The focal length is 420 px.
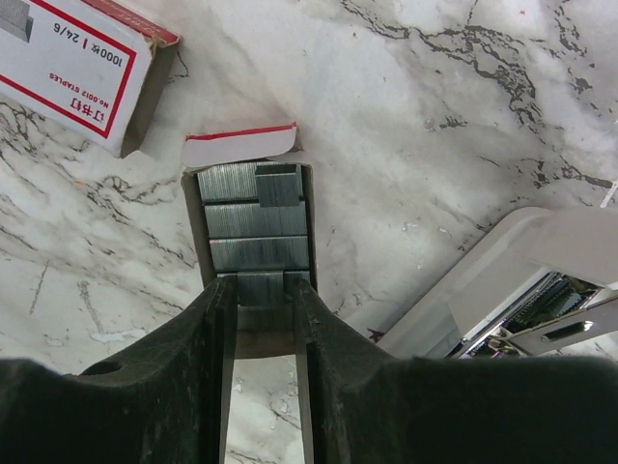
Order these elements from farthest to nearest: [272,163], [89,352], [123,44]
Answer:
[89,352]
[272,163]
[123,44]

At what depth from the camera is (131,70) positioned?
0.368ft

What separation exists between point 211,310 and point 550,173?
113mm

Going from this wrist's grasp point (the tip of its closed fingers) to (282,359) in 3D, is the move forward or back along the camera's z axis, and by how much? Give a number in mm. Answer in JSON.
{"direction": "forward", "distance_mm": 29}

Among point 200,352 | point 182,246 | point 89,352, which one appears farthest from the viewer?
point 89,352

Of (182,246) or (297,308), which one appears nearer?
(297,308)

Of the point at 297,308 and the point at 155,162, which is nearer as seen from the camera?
the point at 297,308

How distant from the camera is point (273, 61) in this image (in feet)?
0.41

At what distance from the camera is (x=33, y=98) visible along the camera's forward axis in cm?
11.7

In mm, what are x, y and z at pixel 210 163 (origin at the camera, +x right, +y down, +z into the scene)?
(-31, -21, 130)

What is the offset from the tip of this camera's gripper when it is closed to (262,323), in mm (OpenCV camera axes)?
(-1, 14, 6)

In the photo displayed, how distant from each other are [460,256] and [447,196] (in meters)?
0.02

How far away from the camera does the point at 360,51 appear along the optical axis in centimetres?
12.4

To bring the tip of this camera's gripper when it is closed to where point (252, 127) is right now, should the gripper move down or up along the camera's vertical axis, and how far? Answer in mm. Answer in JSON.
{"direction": "up", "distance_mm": 54}

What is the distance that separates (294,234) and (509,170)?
0.07 metres

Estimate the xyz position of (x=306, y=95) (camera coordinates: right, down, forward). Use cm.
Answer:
(-0.1, -4.2, 13.0)

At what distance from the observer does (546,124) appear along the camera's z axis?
131 millimetres

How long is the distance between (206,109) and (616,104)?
0.12 metres

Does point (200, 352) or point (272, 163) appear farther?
point (272, 163)

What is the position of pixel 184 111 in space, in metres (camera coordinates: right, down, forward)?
(-0.040, -0.039, 0.133)

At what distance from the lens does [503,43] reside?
0.400ft

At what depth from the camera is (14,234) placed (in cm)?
15.6

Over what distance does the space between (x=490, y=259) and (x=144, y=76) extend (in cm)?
11.9

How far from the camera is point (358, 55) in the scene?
0.12 meters

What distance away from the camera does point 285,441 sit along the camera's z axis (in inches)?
7.81

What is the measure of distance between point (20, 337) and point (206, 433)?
0.14 meters

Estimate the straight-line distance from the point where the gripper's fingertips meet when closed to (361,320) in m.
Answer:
0.04
